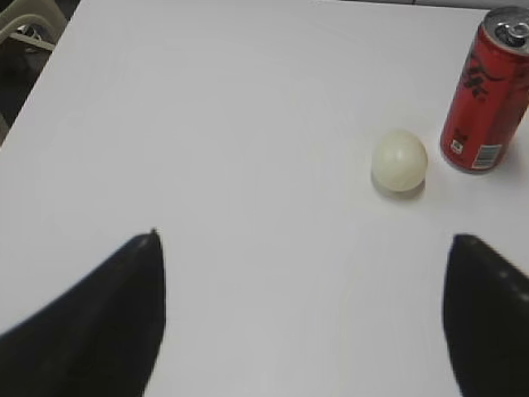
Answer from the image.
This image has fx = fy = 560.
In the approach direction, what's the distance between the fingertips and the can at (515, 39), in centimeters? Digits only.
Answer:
29.5
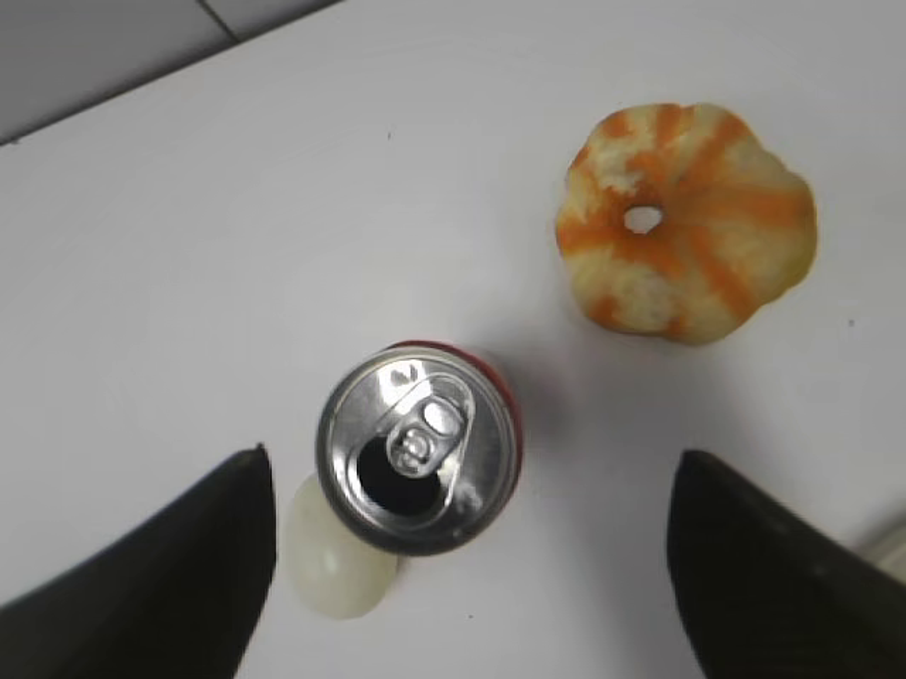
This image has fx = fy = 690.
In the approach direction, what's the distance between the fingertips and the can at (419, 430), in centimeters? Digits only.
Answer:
6.1
